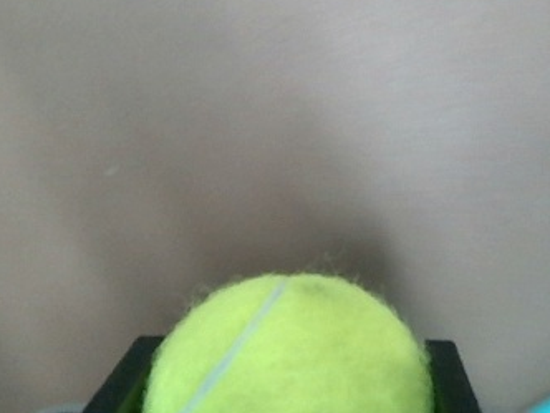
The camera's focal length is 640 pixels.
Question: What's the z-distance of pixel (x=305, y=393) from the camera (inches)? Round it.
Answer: 5in

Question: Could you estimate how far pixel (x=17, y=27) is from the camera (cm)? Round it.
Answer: 24cm

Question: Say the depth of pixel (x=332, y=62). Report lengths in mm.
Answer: 233mm

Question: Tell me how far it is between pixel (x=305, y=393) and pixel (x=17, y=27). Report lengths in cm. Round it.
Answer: 18cm

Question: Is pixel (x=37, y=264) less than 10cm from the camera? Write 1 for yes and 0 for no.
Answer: 0

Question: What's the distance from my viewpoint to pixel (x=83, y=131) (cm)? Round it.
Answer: 24cm

